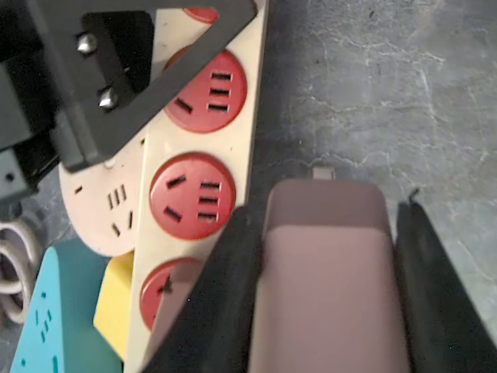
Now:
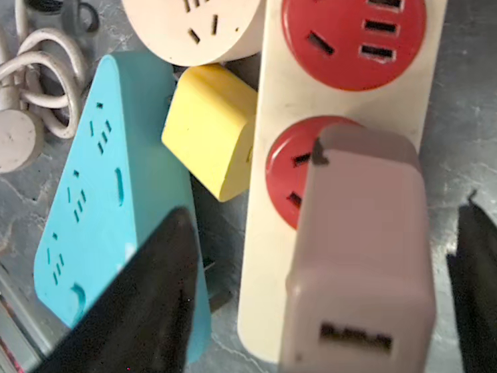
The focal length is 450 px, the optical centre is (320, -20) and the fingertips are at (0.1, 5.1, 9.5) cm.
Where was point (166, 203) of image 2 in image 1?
out of view
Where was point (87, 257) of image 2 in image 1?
out of view
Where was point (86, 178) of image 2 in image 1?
[30, 367]
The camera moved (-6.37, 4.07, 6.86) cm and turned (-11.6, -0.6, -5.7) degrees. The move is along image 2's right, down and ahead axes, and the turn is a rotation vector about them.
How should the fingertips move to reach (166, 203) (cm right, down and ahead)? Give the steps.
Same point in image 1: out of view, so can't triangulate
Depth: about 21.4 cm
Right of the camera: about -7.4 cm
Down from the camera: about 9.9 cm
Offset = (right, down, depth) - fingertips = (-7.4, 9.9, 21.4) - (0.1, 5.1, 9.5) = (-7.5, 4.8, 11.9) cm
Between the fingers? no
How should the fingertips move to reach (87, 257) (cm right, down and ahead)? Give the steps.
Same point in image 1: out of view, so can't triangulate
Depth: about 22.4 cm
Right of the camera: about -11.7 cm
Down from the camera: about 12.9 cm
Offset = (right, down, depth) - fingertips = (-11.7, 12.9, 22.4) - (0.1, 5.1, 9.5) = (-11.8, 7.8, 12.9) cm
Between the fingers? no
